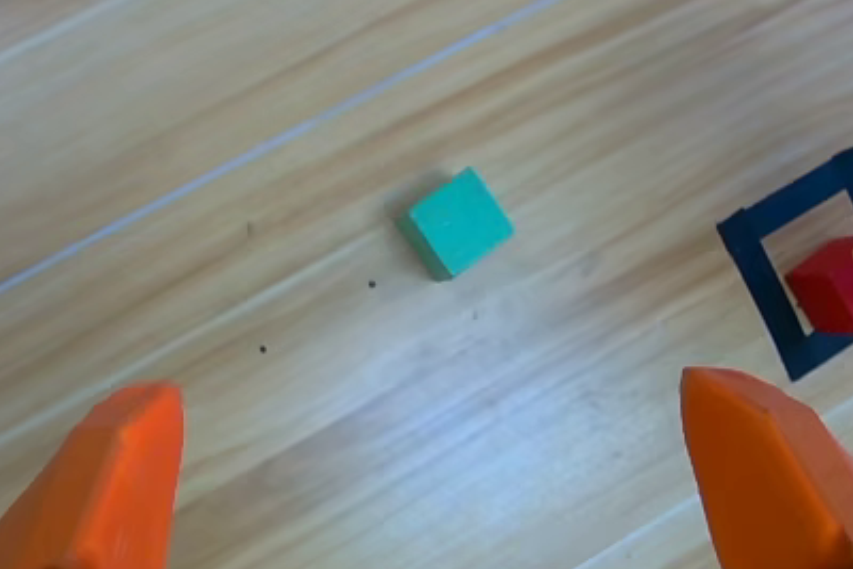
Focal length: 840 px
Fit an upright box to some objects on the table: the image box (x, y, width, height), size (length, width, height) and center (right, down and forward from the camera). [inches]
- green cube: [399, 168, 115, 113], [1.7, 1.5, 1.6], [0.5, -1.1, 17.2] in

